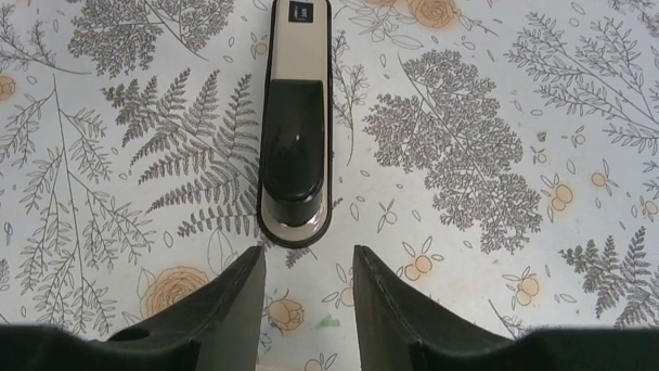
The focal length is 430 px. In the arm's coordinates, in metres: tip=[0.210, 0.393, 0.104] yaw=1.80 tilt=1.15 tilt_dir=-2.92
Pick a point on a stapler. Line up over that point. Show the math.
Stapler: at (294, 191)
Spot straight below the gripper: (307, 279)
Offset right in the picture ≈ -0.006 m
Offset up in the picture ≈ 0.034 m
Picture right, in the arm's axes = (cos(yaw), sin(yaw)) = (cos(1.80), sin(1.80)) = (-0.227, 0.974)
Picture up, in the arm's axes = (-sin(yaw), cos(yaw)) = (-0.974, -0.227)
Move = offset right × picture right + offset up × picture up = -0.006 × (-0.227, 0.974) + 0.034 × (-0.974, -0.227) = (-0.032, -0.014) m
Target = tip + move = (0.210, 0.393) + (-0.032, -0.014) = (0.178, 0.379) m
Length of the move = √((-0.032)² + (-0.014)²) = 0.035 m
Lined up already (within 0.02 m)? 0.035 ≥ 0.02, so no
